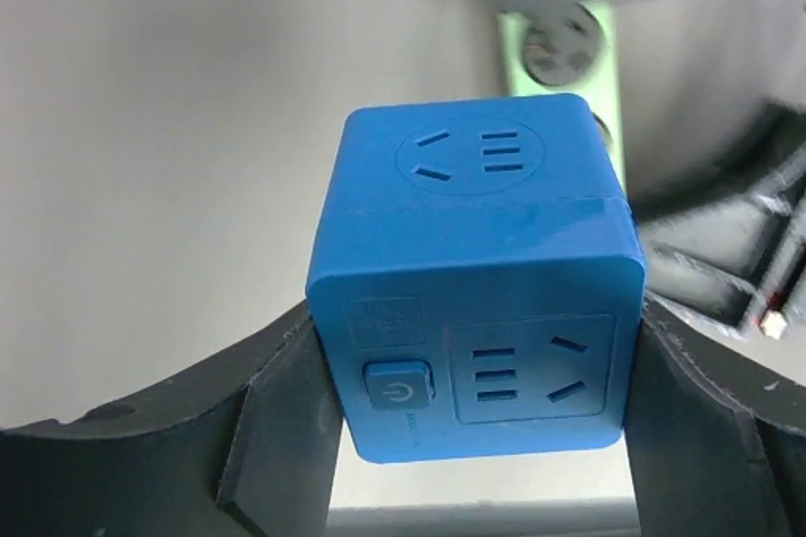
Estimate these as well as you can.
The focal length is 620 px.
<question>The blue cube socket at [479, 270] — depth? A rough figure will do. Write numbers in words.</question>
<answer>eleven centimetres</answer>
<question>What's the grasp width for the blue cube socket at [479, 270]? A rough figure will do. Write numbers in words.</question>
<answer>six centimetres</answer>
